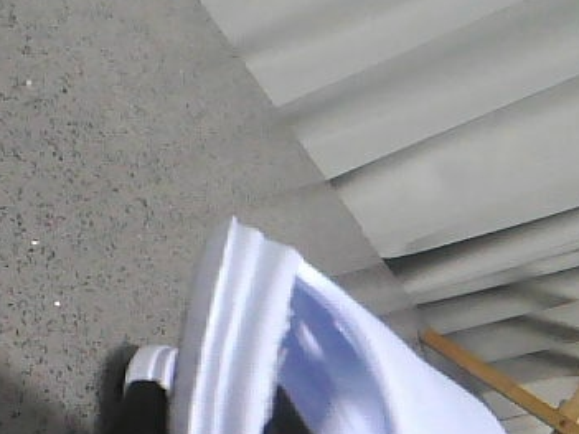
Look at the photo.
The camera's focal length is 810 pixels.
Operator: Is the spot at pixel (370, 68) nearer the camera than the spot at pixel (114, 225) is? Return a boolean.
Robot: False
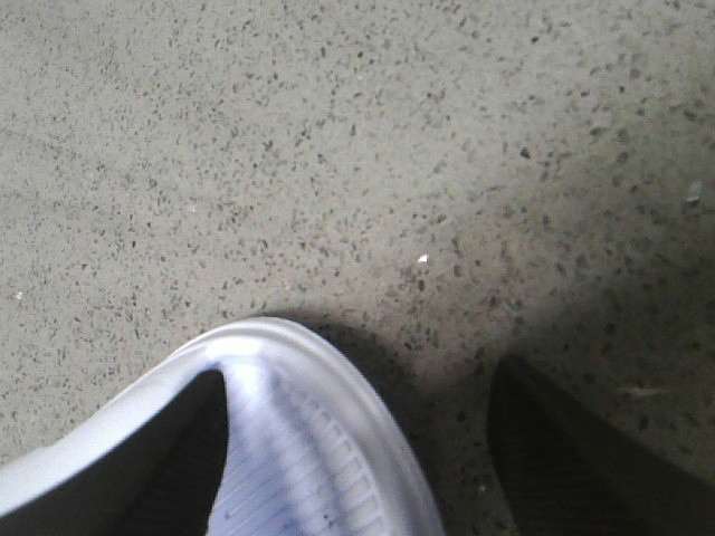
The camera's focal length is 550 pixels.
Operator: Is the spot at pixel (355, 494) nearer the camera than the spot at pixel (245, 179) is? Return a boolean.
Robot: True
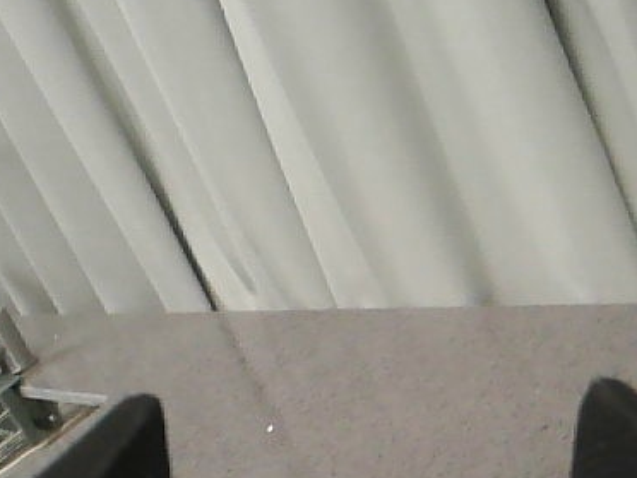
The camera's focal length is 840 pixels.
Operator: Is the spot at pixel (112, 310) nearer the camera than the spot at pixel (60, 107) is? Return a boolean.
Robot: False
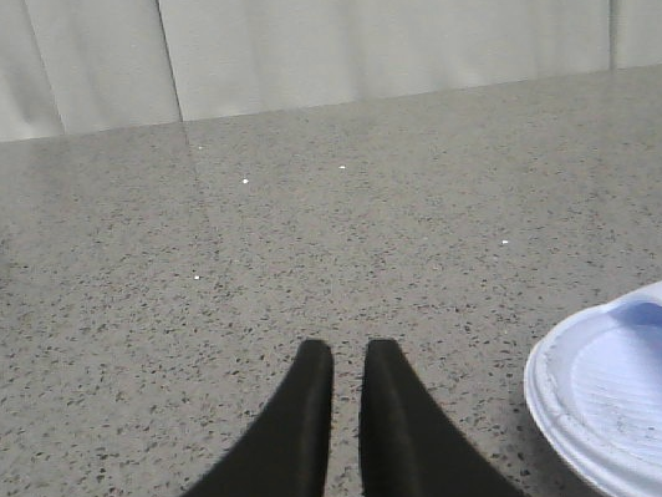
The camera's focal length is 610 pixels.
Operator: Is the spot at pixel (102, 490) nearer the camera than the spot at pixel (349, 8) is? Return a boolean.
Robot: True
